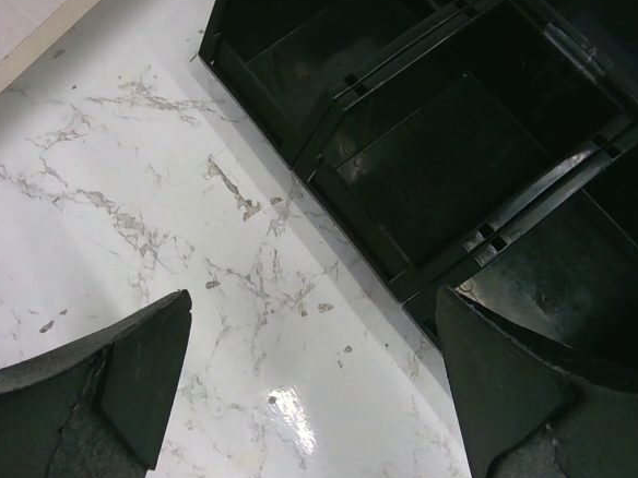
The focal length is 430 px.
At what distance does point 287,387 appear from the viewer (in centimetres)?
29.8

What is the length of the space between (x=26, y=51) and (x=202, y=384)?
0.266 metres

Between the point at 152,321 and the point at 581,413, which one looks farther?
the point at 152,321

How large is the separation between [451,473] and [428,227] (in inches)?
6.69

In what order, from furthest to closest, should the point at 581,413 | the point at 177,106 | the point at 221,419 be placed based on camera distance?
the point at 177,106
the point at 221,419
the point at 581,413

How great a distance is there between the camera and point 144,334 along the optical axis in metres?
0.109

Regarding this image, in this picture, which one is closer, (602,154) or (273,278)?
(602,154)

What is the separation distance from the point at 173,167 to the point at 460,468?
304 mm

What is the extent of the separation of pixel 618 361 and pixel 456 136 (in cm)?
19.5

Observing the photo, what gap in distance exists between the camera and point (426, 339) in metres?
0.302

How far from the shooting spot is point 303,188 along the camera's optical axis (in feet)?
1.091

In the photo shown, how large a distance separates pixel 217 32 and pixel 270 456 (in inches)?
11.90

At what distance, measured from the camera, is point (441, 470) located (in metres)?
0.282

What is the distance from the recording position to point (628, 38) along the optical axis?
1.150 ft

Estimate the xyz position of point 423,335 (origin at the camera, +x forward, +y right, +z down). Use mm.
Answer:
(303, 74, 69)

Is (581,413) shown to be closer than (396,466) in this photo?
Yes

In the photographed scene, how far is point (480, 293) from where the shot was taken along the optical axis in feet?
1.007

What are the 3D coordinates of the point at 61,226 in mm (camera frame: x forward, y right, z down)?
(333, -202, -10)

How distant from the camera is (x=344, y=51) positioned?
0.359 metres

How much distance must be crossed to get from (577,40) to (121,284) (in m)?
0.347

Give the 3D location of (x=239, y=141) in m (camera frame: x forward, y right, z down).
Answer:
(0.344, -0.063, -0.078)

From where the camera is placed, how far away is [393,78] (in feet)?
0.872

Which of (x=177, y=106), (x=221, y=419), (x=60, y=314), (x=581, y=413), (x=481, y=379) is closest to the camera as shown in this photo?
(x=581, y=413)
